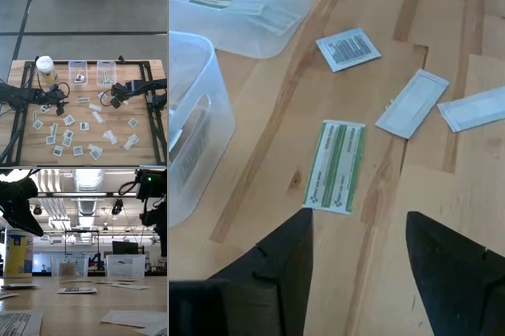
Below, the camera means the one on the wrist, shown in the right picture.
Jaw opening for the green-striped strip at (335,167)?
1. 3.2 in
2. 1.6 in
2
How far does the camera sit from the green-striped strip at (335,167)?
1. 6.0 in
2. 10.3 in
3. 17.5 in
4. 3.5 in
2
